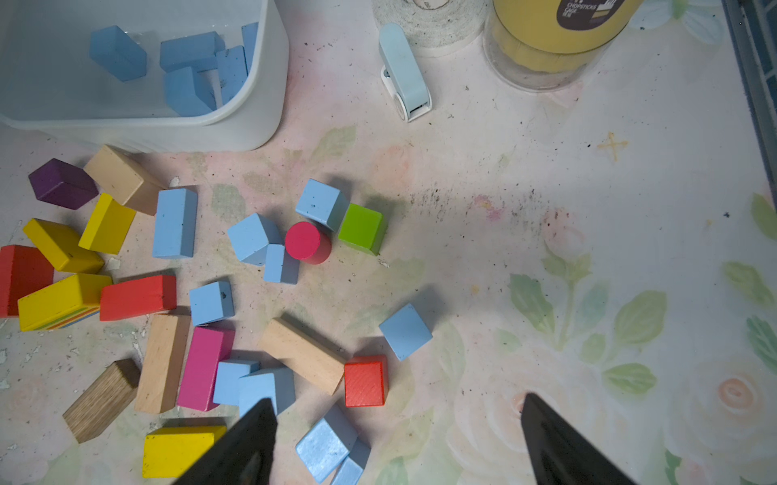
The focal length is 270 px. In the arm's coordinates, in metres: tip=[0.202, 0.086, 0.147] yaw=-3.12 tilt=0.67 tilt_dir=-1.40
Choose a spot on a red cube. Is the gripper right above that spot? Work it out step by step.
Red cube: pixel (365, 369)
Going straight down, the gripper lands at: (410, 356)
Error right in the image ~ -0.034 m
Error up in the image ~ -0.009 m
Image right, in the arm's axes = (cos(yaw), sin(yaw)) = (cos(-3.12), sin(-3.12)) = (-1.000, -0.022)
Image up, in the arm's axes = (-sin(yaw), cos(yaw)) = (0.022, -1.000)
Move = error right * image right + error up * image up = -0.034 * (-1.000, -0.022) + (-0.009) * (0.022, -1.000) = (0.034, 0.010) m
Target = tip + move = (0.202, 0.086) + (0.034, 0.010) = (0.236, 0.096) m
Length of the move = sqrt(0.034**2 + 0.010**2) = 0.035 m
Lined up (within 0.02 m)? 0.035 >= 0.02, so no
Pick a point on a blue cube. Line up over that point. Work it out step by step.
Blue cube: pixel (114, 51)
Going straight down, the gripper lands at: (410, 356)
Error right in the image ~ -0.296 m
Error up in the image ~ 0.265 m
Image right, in the arm's axes = (cos(yaw), sin(yaw)) = (cos(-3.12), sin(-3.12)) = (-1.000, -0.022)
Image up, in the arm's axes = (-sin(yaw), cos(yaw)) = (0.022, -1.000)
Move = error right * image right + error up * image up = -0.296 * (-1.000, -0.022) + 0.265 * (0.022, -1.000) = (0.302, -0.258) m
Target = tip + move = (0.202, 0.086) + (0.302, -0.258) = (0.504, -0.172) m
Length of the move = sqrt(0.302**2 + (-0.258)**2) = 0.397 m
Lined up before the move (within 0.02 m)? 0.397 >= 0.02, so no
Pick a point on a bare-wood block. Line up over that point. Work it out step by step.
Bare-wood block: pixel (111, 391)
Going straight down, the gripper lands at: (410, 356)
Error right in the image ~ -0.258 m
Error up in the image ~ -0.035 m
Image right, in the arm's axes = (cos(yaw), sin(yaw)) = (cos(-3.12), sin(-3.12)) = (-1.000, -0.022)
Image up, in the arm's axes = (-sin(yaw), cos(yaw)) = (0.022, -1.000)
Move = error right * image right + error up * image up = -0.258 * (-1.000, -0.022) + (-0.035) * (0.022, -1.000) = (0.257, 0.041) m
Target = tip + move = (0.202, 0.086) + (0.257, 0.041) = (0.459, 0.127) m
Length of the move = sqrt(0.257**2 + 0.041**2) = 0.260 m
Lined up before the move (within 0.02 m)? 0.260 >= 0.02, so no
